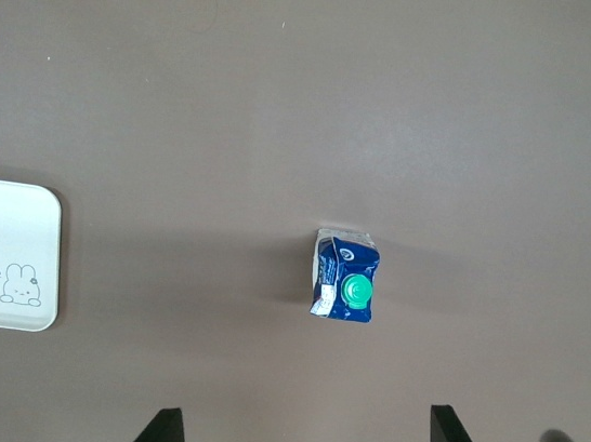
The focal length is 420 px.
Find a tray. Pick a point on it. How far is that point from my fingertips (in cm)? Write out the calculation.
Where the fingertips would meet: at (307, 413), depth ≈ 16.4 cm
Tray: at (23, 211), depth ≈ 60.0 cm
Ahead = object depth - fingertip depth = 60.0 - 16.4 = 43.6 cm
Right of the fingertips ≈ -44.0 cm
Down from the fingertips ≈ -13.2 cm
Distance = √(ahead² + right² + down²) = √(43.6² + (-44.0)² + (-13.2)²) = 63.3 cm
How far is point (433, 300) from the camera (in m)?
0.64
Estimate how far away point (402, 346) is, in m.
0.65
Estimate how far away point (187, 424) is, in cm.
66.8
